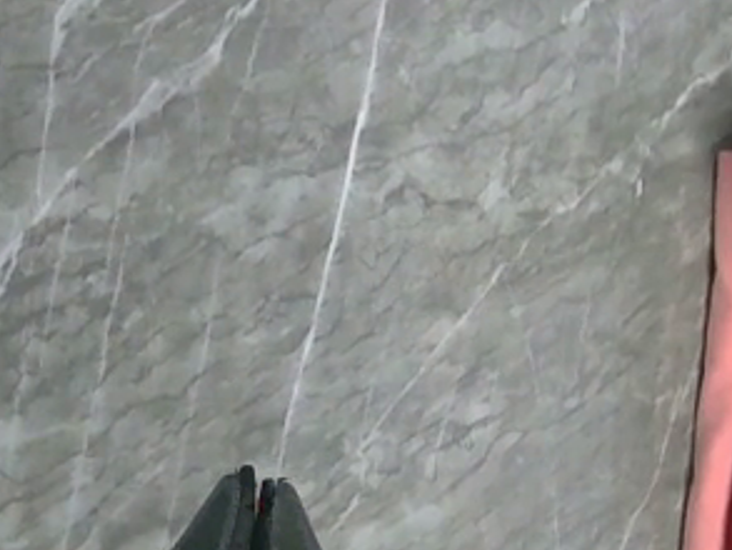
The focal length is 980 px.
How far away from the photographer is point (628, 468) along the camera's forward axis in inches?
18.44

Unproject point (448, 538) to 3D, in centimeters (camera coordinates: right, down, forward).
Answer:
(3.4, 10.9, 39.8)

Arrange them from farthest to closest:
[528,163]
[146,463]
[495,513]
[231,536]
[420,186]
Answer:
[495,513] → [528,163] → [420,186] → [146,463] → [231,536]

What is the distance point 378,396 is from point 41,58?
0.551 ft

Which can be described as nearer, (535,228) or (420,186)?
(420,186)

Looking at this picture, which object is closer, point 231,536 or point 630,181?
point 231,536

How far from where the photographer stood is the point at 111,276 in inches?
11.28

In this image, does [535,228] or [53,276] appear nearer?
[53,276]

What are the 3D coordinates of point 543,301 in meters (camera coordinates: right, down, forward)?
(0.072, 0.012, 0.408)

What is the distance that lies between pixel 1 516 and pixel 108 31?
14.2cm

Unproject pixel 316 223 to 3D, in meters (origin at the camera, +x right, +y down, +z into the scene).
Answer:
(-0.017, -0.016, 0.330)

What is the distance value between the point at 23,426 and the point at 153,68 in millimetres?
110

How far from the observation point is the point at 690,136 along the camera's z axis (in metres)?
0.449

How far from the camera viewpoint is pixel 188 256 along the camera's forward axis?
0.991 feet

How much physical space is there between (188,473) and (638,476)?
0.250 metres

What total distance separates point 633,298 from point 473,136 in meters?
0.126

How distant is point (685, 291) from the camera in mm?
469

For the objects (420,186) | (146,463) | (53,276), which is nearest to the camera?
(53,276)

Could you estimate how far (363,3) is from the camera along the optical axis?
0.327 m

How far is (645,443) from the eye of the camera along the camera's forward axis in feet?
1.551

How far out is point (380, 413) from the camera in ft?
1.191

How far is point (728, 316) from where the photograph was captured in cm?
47.0

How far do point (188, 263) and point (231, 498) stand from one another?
180 mm
